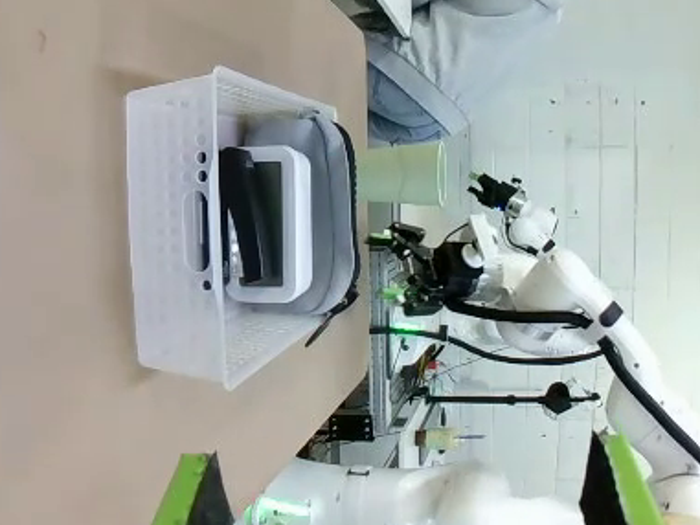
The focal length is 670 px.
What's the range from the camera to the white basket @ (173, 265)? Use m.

around 0.431 m

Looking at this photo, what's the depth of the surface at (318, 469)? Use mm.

around 1042 mm

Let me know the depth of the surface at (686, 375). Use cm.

around 330.3 cm

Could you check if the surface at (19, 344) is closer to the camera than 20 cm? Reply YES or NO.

NO

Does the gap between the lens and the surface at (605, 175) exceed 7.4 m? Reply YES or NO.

NO

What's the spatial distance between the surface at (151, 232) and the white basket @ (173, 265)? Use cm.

around 2.8 cm

